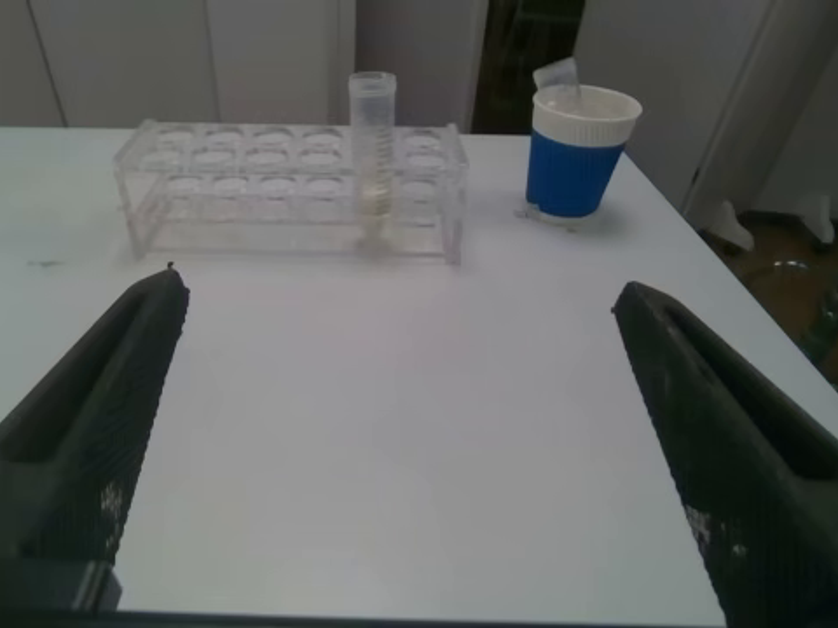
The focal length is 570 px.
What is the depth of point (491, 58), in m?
2.64
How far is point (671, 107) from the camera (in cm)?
144.3
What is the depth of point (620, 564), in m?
0.24
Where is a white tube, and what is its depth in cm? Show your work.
Location: (372, 156)
Endpoints: (372, 72), (372, 253)
Span in pixels = 253 - 72 = 181 px
Actual span ≈ 12.5 cm
Distance from the camera = focal length × actual span / span in pixels = 570 × 12.5 / 181 = 39.4 cm
